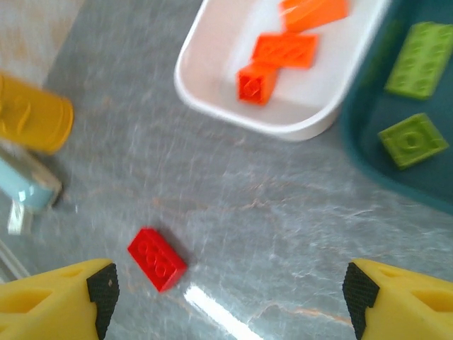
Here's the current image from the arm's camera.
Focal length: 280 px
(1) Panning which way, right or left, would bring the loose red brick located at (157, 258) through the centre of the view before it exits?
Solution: Left.
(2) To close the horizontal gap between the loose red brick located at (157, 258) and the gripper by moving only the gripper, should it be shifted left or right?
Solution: Left.
